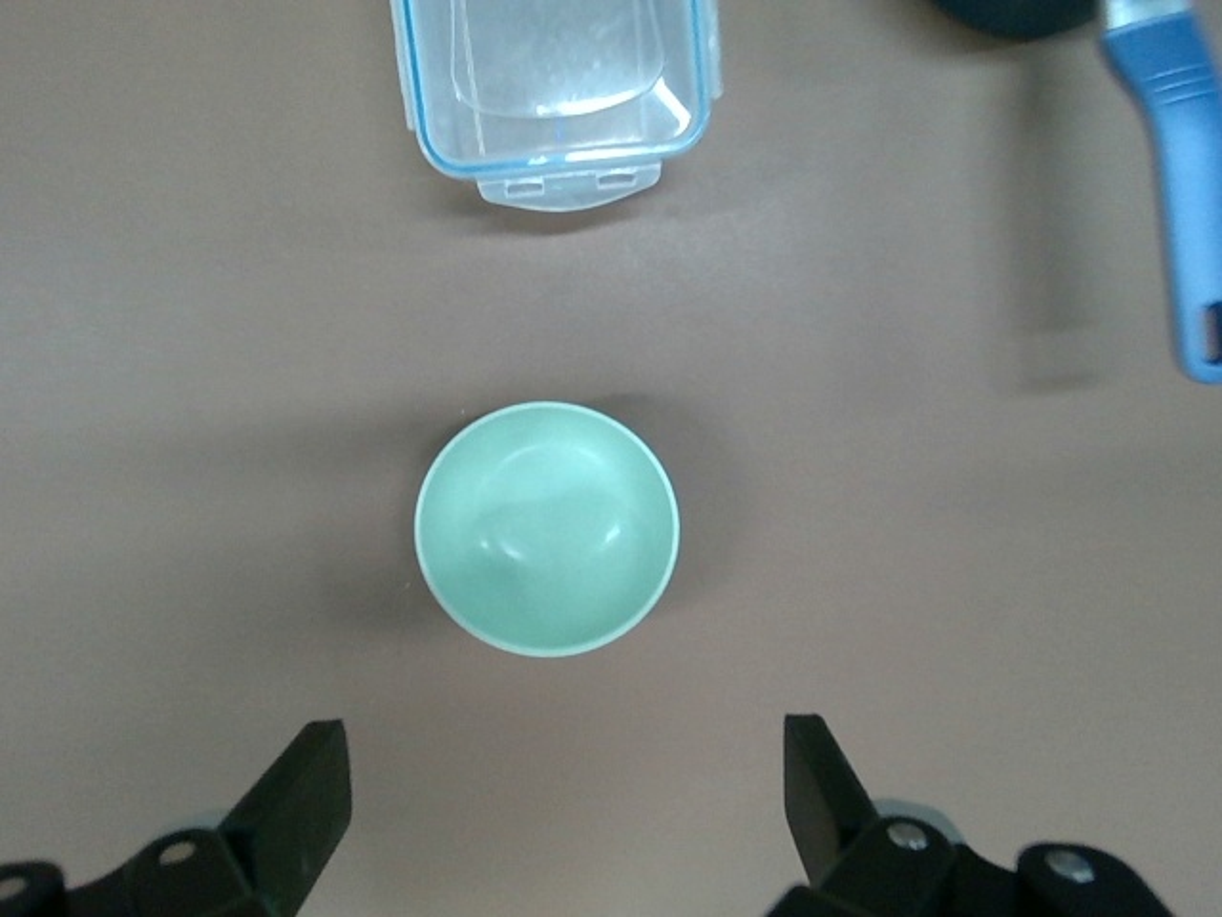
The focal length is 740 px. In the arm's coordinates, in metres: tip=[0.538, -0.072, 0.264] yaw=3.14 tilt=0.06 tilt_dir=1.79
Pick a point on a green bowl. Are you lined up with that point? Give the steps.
Green bowl: at (545, 507)
Spot straight below the gripper: (585, 489)
Offset right in the picture: about -0.023 m
Offset up in the picture: about -0.009 m
Picture right, in the arm's axes = (cos(yaw), sin(yaw)) = (cos(3.14), sin(3.14)) = (-1.000, 0.002)
Picture up, in the arm's axes = (-sin(yaw), cos(yaw)) = (-0.002, -1.000)
Move = offset right * picture right + offset up * picture up = -0.023 * (-1.000, 0.002) + (-0.009) * (-0.002, -1.000) = (0.023, 0.009) m
Target = tip + move = (0.538, -0.072) + (0.023, 0.009) = (0.561, -0.063) m
Length of the move = sqrt(0.023^2 + 0.009^2) = 0.025 m
Lined up (within 0.02 m)? 0.025 >= 0.02, so no
